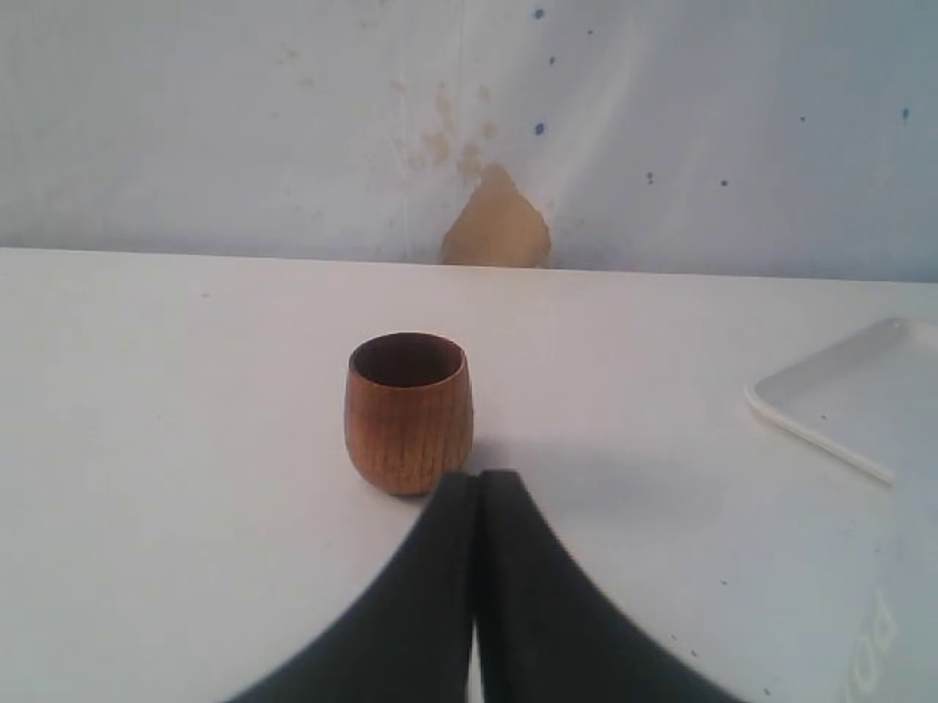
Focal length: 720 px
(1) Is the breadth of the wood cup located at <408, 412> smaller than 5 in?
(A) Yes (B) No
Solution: (A) Yes
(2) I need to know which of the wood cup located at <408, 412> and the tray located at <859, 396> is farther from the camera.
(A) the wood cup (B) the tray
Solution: (B) the tray
